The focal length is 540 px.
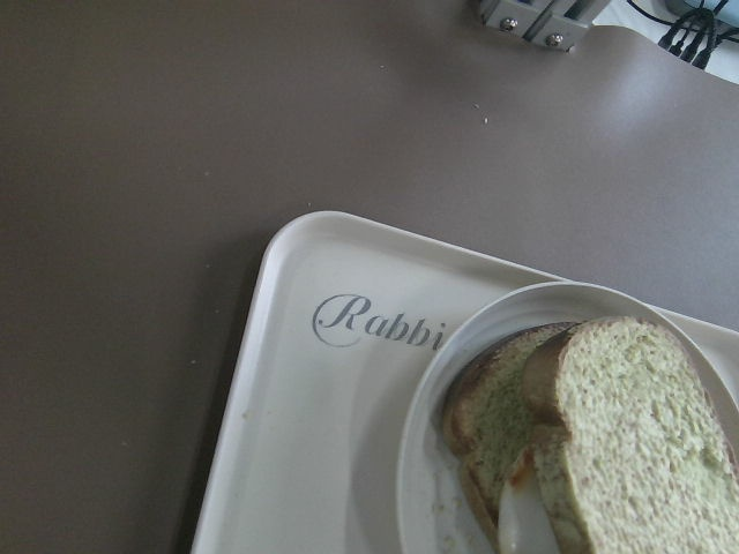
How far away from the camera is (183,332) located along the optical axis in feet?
0.783

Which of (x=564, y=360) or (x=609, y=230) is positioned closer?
(x=564, y=360)

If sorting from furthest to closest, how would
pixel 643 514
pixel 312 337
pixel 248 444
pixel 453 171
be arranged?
pixel 453 171
pixel 312 337
pixel 248 444
pixel 643 514

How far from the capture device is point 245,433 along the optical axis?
0.232m

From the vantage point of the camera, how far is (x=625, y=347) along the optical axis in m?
0.227

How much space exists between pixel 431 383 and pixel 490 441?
4.0cm

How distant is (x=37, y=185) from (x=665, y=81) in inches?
15.87

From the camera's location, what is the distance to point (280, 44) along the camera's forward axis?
290 mm

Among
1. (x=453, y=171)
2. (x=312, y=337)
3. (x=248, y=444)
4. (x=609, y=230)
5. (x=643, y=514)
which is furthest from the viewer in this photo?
(x=609, y=230)

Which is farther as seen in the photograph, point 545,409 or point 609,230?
point 609,230

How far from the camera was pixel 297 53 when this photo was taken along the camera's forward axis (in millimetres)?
292

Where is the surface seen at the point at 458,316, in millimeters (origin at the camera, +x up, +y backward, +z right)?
(-19, -282, 47)

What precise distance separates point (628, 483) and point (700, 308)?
18.9cm

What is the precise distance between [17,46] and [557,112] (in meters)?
0.299

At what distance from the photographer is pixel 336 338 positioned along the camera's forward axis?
258 mm

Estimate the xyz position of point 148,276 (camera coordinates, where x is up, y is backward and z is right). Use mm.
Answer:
(2, -240, -99)

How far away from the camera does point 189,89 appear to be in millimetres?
267

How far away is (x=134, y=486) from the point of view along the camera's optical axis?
0.218m

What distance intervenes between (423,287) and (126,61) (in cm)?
18.4

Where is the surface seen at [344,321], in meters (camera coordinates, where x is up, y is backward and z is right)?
(-0.020, -0.262, -0.012)

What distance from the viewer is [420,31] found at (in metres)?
0.324

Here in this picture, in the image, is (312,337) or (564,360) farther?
(312,337)

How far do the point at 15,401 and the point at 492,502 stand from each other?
0.637 ft
